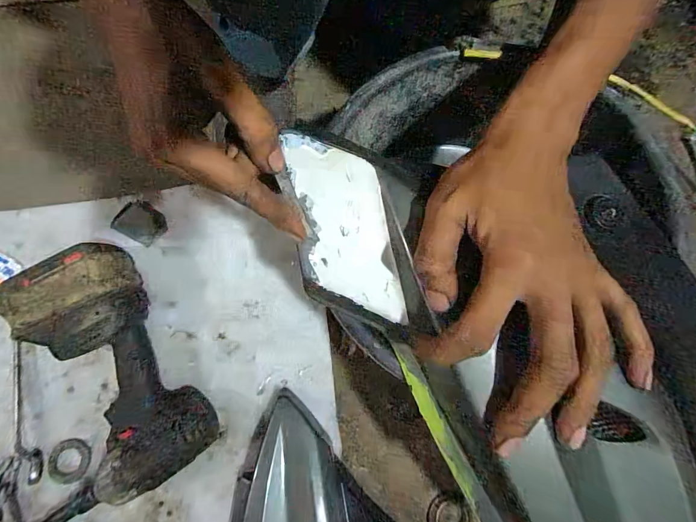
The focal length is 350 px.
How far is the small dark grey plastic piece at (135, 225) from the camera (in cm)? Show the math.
Opposite edges: (122, 207), (159, 237)
True size ≈ 6.2 cm
Apparent size = √((159 − 122)² + (237 − 207)²) = 48 px
Distance = focal length × true size / apparent size = 350 × 6.2 / 48 = 45.2 cm
